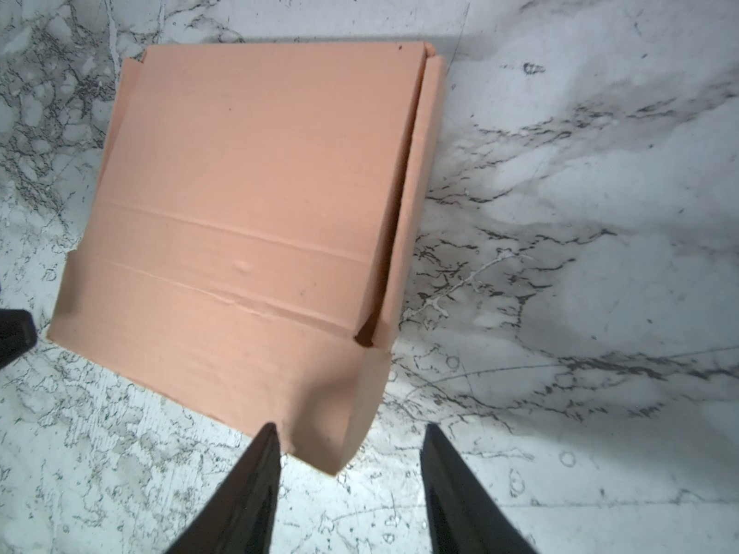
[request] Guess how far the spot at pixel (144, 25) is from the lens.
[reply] Maybe 207 mm.
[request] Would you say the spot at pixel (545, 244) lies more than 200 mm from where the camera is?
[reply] No
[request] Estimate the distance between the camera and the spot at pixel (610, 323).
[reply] 129 mm, roughly.
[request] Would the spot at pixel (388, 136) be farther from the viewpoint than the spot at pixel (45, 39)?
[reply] No
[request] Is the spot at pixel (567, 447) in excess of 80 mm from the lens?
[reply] Yes
